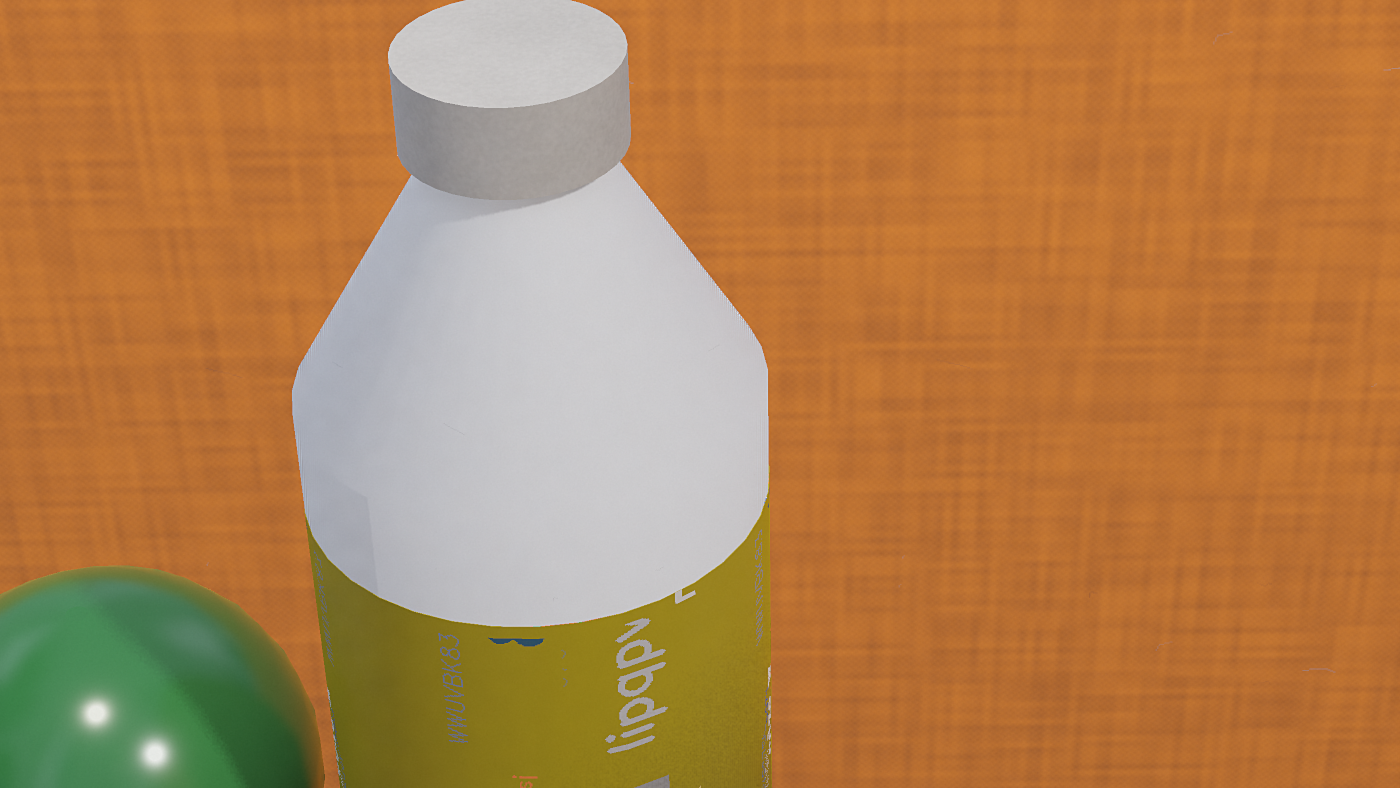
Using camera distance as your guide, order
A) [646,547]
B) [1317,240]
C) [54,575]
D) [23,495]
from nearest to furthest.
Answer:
[646,547] → [54,575] → [1317,240] → [23,495]

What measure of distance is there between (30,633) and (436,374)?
98 millimetres

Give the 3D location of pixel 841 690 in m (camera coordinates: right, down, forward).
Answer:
(0.042, 0.088, 0.828)

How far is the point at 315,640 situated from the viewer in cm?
81.9

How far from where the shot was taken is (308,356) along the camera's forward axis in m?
0.378

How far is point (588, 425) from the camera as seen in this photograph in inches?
13.90

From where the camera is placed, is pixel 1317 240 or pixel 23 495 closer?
pixel 1317 240

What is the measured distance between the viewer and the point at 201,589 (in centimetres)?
43.4

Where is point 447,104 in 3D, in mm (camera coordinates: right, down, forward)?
(-31, -35, 339)

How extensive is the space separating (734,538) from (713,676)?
21 mm

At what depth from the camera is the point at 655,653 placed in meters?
0.371

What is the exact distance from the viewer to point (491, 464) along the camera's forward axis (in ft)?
1.156

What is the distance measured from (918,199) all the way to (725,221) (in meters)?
0.051

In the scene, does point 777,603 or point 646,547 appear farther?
point 777,603

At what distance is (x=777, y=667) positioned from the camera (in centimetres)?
82.3

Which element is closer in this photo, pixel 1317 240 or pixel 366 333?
pixel 366 333

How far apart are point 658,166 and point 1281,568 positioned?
0.725 feet

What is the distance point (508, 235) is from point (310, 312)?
41.1cm

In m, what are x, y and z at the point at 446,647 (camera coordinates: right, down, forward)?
(-0.033, 0.033, 0.367)

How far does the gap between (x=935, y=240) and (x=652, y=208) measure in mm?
377

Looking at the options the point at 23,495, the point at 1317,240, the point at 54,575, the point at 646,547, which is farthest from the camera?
the point at 23,495

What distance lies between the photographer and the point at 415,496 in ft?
1.165

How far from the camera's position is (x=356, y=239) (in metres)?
0.739
